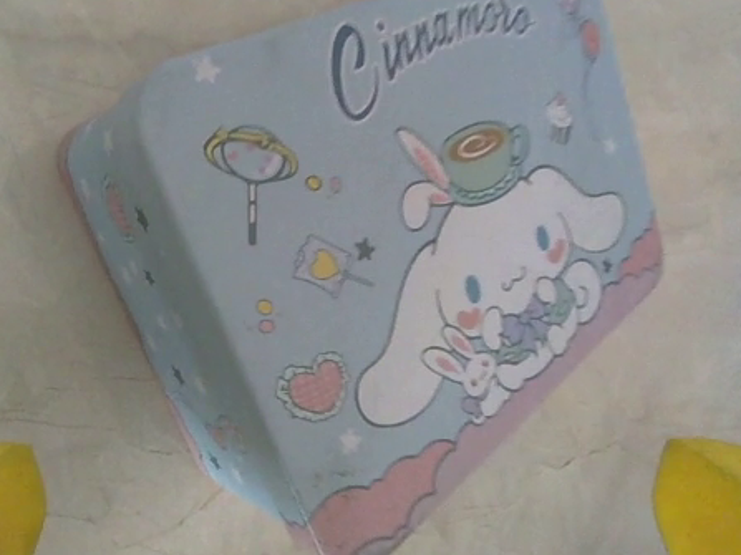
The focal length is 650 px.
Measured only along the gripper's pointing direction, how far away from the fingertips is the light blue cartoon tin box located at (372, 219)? Around 0.079 meters forward.
